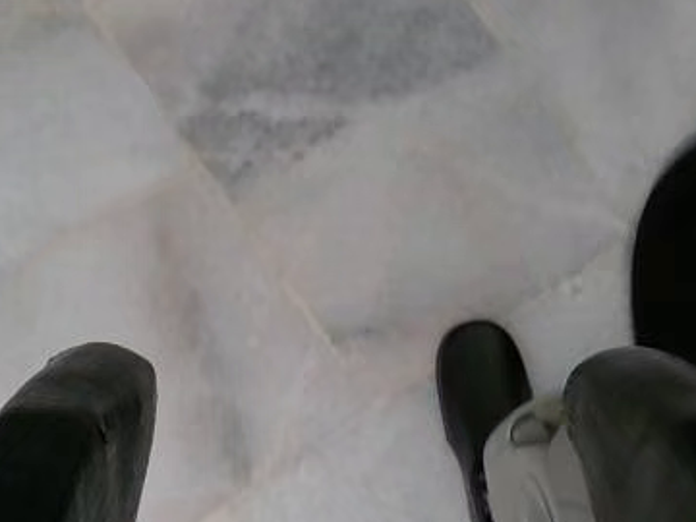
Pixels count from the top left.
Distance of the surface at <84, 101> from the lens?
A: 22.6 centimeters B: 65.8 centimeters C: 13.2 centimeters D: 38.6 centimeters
B: 65.8 centimeters

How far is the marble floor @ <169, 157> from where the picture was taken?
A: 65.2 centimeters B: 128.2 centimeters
A: 65.2 centimeters

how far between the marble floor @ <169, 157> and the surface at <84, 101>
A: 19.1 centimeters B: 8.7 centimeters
B: 8.7 centimeters

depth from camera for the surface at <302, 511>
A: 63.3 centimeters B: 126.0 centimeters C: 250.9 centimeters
A: 63.3 centimeters

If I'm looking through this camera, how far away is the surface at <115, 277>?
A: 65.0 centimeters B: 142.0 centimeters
A: 65.0 centimeters

